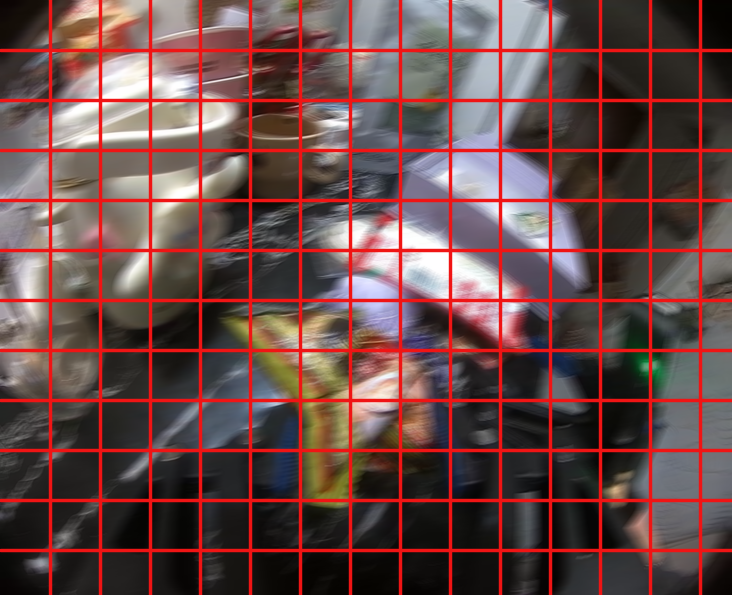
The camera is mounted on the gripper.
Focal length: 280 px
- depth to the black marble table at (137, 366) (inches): 5.4
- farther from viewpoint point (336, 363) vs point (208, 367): point (208, 367)
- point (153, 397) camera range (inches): 5.1
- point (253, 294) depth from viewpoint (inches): 7.6
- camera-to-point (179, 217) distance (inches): 4.0
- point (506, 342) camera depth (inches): 7.4
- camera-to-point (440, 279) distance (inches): 7.6
